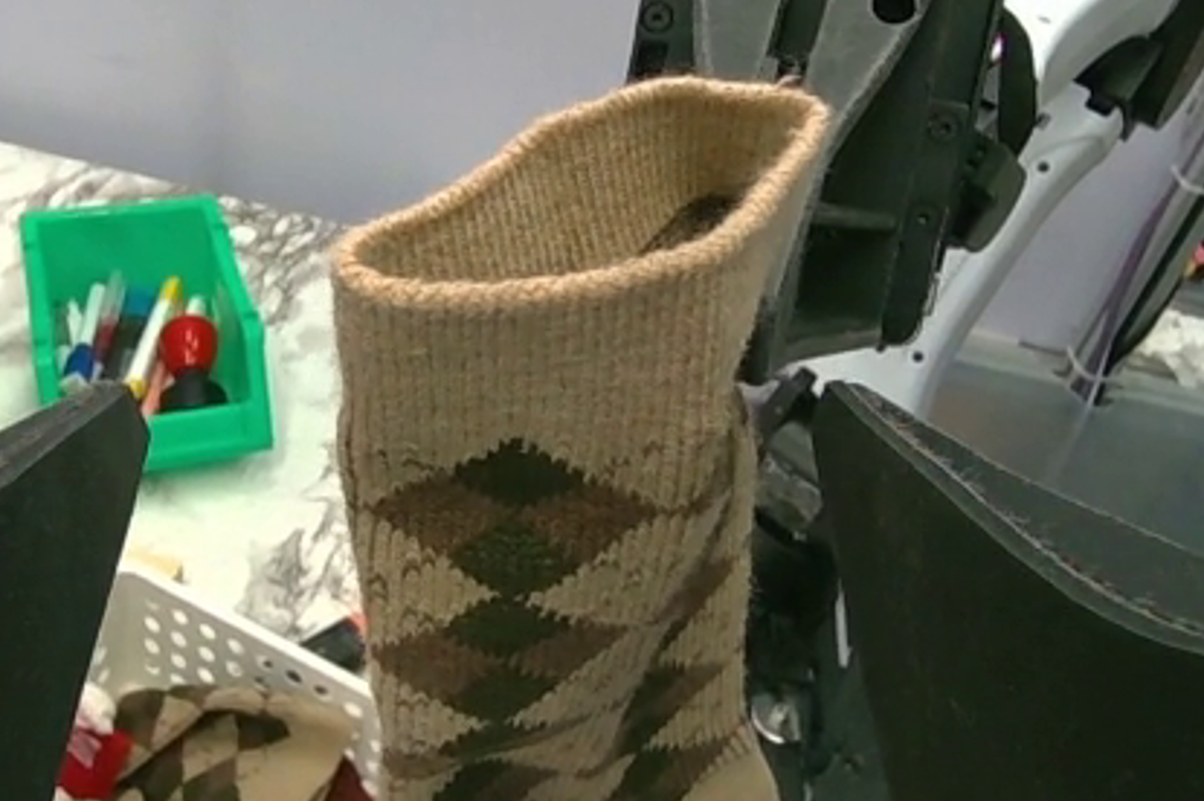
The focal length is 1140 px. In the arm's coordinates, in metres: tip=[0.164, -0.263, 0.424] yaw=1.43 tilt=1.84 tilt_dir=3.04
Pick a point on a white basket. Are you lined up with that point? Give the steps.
White basket: at (161, 637)
Spot straight below the gripper: (477, 410)
Offset right in the image ≈ -0.113 m
Offset up in the image ≈ 0.219 m, ignoring height (the point only appears below the landing spot because of the viewpoint)
Image right, in the arm's axes = (cos(yaw), sin(yaw)) = (cos(1.43), sin(1.43)) = (0.140, 0.990)
Image up, in the arm's axes = (-sin(yaw), cos(yaw)) = (-0.990, 0.140)
Move = offset right × image right + offset up × image up = -0.113 × (0.140, 0.990) + 0.219 × (-0.990, 0.140) = (-0.233, -0.081) m
Goal = tip + move = (0.164, -0.263) + (-0.233, -0.081) = (-0.069, -0.344) m
Length of the move = √((-0.233)² + (-0.081)²) = 0.247 m
Lined up (within 0.02 m)? 0.247 ≥ 0.02, so no
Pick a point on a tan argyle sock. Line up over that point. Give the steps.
Tan argyle sock: at (549, 317)
Spot straight below the gripper: (477, 410)
Offset right in the image ≈ 0.004 m
Offset up in the image ≈ -0.025 m, ignoring height (the point only appears above the landing spot because of the viewpoint)
Image right, in the arm's axes = (cos(yaw), sin(yaw)) = (cos(1.43), sin(1.43)) = (0.140, 0.990)
Image up, in the arm's axes = (-sin(yaw), cos(yaw)) = (-0.990, 0.140)
Move = offset right × image right + offset up × image up = 0.004 × (0.140, 0.990) + (-0.025) × (-0.990, 0.140) = (0.025, 0.000) m
Goal = tip + move = (0.164, -0.263) + (0.025, 0.000) = (0.189, -0.263) m
Length of the move = √(0.025² + 0.000²) = 0.025 m
Already lined up (within 0.02 m)? 0.025 ≥ 0.02, so no
